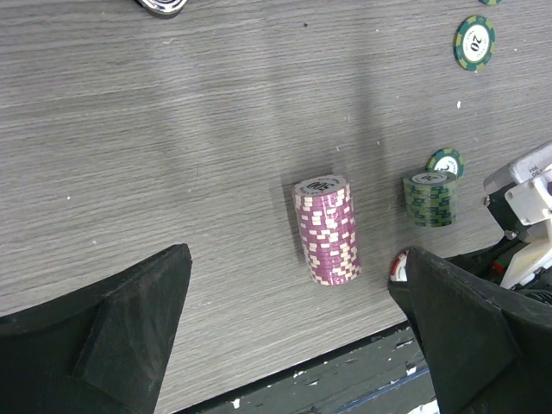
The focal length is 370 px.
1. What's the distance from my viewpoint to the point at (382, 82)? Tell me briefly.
The camera is 10.5 inches from the point at (382, 82).
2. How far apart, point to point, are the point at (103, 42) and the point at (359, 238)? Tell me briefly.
Straight line: 8.6 inches.
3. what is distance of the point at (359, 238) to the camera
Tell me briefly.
11.8 inches.
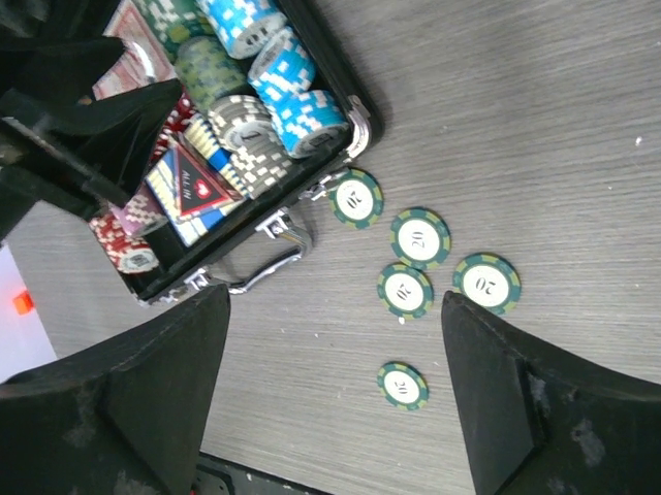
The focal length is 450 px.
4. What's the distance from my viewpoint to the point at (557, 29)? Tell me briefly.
The camera is 8.1 inches from the point at (557, 29).
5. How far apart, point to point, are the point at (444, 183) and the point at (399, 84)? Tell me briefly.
Straight line: 2.5 inches.
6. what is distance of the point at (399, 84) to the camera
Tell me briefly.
10.0 inches.
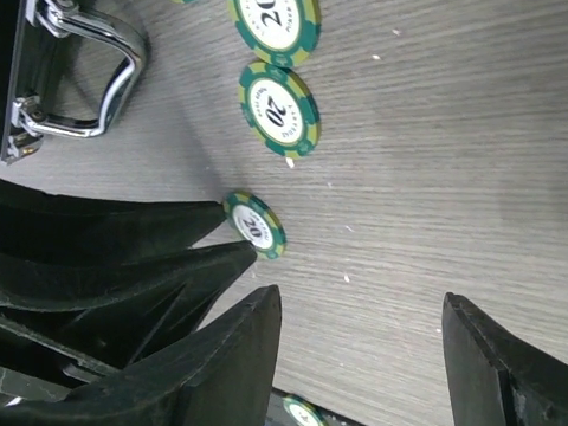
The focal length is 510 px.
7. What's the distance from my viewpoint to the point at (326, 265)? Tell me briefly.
The camera is 9.7 inches from the point at (326, 265).
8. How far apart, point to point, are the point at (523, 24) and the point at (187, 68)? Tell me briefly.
Straight line: 5.9 inches.
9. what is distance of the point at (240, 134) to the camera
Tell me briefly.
9.2 inches.
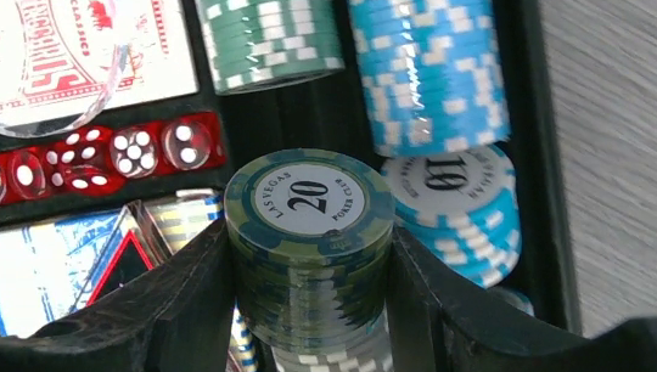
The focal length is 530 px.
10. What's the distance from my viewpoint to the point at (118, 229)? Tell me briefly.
The camera is 6.7 inches from the point at (118, 229).
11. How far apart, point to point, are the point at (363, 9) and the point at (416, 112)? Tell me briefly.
Straight line: 1.3 inches.
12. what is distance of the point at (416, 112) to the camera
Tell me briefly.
5.5 inches.
